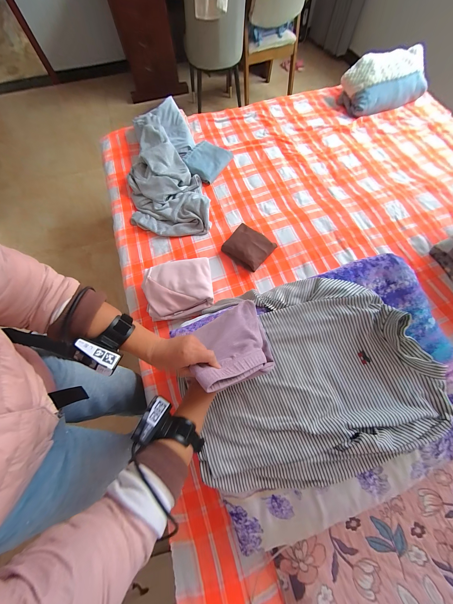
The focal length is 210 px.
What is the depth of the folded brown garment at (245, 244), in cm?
80.3
